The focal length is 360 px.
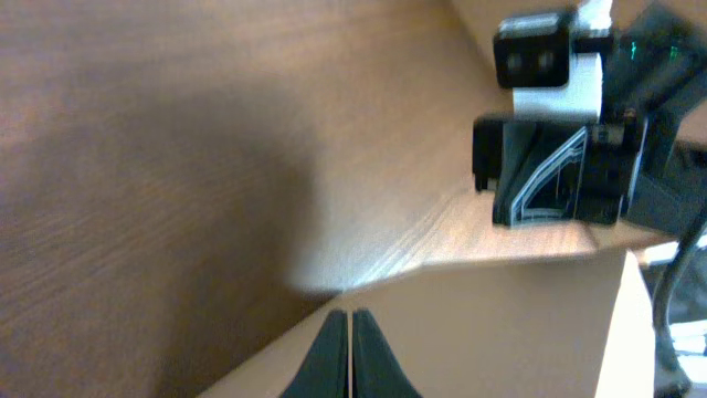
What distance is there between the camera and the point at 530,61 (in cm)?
22.0

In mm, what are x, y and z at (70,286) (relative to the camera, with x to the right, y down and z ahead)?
(-179, 55, 223)

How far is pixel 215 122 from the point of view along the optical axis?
33.0 cm

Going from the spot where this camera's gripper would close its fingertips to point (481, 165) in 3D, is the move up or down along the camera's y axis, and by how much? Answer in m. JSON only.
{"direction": "up", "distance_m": 0.061}

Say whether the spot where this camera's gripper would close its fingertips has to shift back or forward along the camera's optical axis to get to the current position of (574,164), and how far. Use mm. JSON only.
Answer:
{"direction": "forward", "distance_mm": 130}

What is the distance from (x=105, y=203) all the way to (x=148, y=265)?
53 mm

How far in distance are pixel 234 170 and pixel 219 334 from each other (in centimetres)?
14.0

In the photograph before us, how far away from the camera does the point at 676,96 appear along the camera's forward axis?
248 millimetres

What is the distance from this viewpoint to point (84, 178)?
0.249 meters

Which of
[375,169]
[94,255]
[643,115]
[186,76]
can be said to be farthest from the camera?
[375,169]

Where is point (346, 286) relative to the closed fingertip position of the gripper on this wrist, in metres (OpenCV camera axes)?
(-0.007, 0.053, 0.262)

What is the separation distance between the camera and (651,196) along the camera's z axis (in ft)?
0.878

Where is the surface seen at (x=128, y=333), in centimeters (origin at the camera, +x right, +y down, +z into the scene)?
(-14.8, 8.8, 23.3)

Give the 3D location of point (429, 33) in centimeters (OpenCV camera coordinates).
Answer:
(14.5, -32.1, 69.1)

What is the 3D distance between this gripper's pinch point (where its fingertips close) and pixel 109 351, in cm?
21.0

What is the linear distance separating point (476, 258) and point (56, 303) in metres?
0.466

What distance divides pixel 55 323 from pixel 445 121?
0.555 metres

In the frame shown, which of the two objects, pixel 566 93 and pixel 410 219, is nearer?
pixel 566 93

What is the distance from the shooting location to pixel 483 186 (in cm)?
28.9

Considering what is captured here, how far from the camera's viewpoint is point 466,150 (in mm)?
617

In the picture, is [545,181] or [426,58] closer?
[545,181]

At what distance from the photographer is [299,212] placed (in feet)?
1.156

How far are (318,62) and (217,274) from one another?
29.6cm

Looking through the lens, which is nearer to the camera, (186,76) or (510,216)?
(510,216)

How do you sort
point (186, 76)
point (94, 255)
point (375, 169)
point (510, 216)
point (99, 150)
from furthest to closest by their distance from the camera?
point (375, 169) > point (186, 76) > point (99, 150) > point (94, 255) > point (510, 216)

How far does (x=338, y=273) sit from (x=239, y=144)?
0.157 meters

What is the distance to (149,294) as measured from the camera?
249mm
